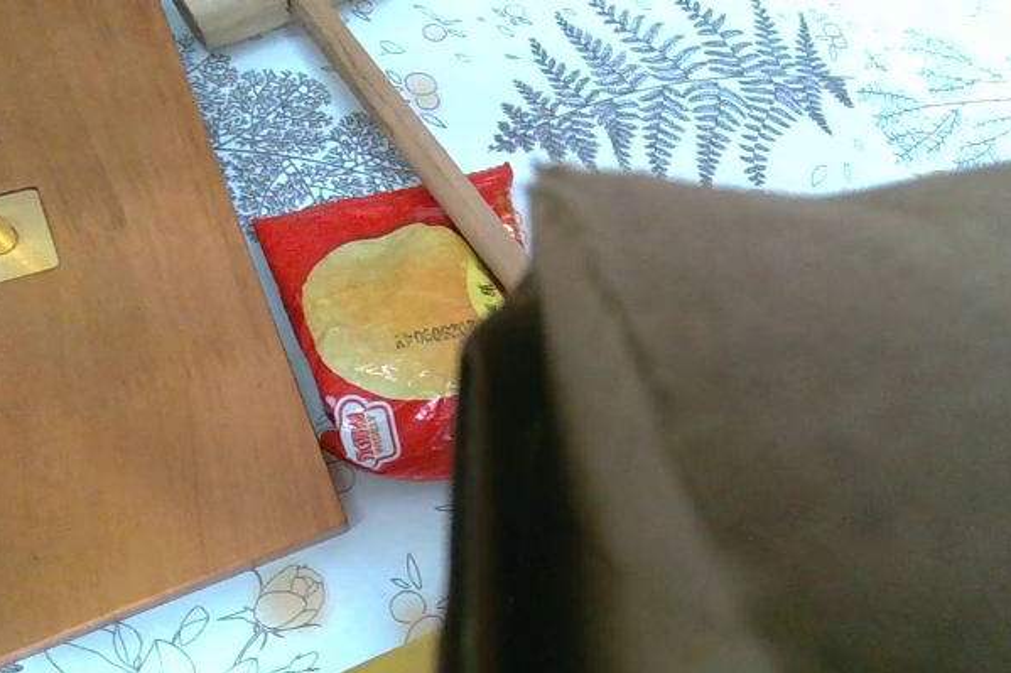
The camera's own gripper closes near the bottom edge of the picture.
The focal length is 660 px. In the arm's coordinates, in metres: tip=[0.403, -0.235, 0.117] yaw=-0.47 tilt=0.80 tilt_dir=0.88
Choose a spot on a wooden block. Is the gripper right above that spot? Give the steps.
Wooden block: at (144, 463)
Where the gripper would land: (446, 639)
Error right in the picture ≈ -0.079 m
Error up in the picture ≈ 0.044 m
Picture right, in the arm's axes = (cos(yaw), sin(yaw)) = (cos(-0.47), sin(-0.47)) = (0.892, -0.453)
Picture up, in the arm's axes = (-sin(yaw), cos(yaw)) = (0.453, 0.892)
Move = error right × picture right + error up × picture up = -0.079 × (0.892, -0.453) + 0.044 × (0.453, 0.892) = (-0.051, 0.075) m
Goal = tip + move = (0.403, -0.235) + (-0.051, 0.075) = (0.352, -0.160) m
Distance to move = √((-0.051)² + 0.075²) = 0.091 m
Lined up (within 0.02 m)? 0.091 ≥ 0.02, so no
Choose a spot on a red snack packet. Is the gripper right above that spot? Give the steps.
Red snack packet: at (385, 290)
Where the gripper would land: (446, 639)
Error right in the picture ≈ -0.022 m
Error up in the picture ≈ 0.093 m
Picture right, in the arm's axes = (cos(yaw), sin(yaw)) = (cos(-0.47), sin(-0.47)) = (0.892, -0.453)
Picture up, in the arm's axes = (-sin(yaw), cos(yaw)) = (0.453, 0.892)
Move = error right × picture right + error up × picture up = -0.022 × (0.892, -0.453) + 0.093 × (0.453, 0.892) = (0.023, 0.093) m
Goal = tip + move = (0.403, -0.235) + (0.023, 0.093) = (0.426, -0.142) m
Distance to move = √(0.023² + 0.093²) = 0.096 m
Lined up (within 0.02 m)? 0.096 ≥ 0.02, so no
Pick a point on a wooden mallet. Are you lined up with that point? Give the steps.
Wooden mallet: at (220, 32)
Where the gripper would land: (446, 639)
Error right in the picture ≈ -0.078 m
Error up in the picture ≈ 0.184 m
Picture right, in the arm's axes = (cos(yaw), sin(yaw)) = (cos(-0.47), sin(-0.47)) = (0.892, -0.453)
Picture up, in the arm's axes = (-sin(yaw), cos(yaw)) = (0.453, 0.892)
Move = error right × picture right + error up × picture up = -0.078 × (0.892, -0.453) + 0.184 × (0.453, 0.892) = (0.014, 0.199) m
Goal = tip + move = (0.403, -0.235) + (0.014, 0.199) = (0.417, -0.036) m
Distance to move = √(0.014² + 0.199²) = 0.199 m
Lined up (within 0.02 m)? 0.199 ≥ 0.02, so no
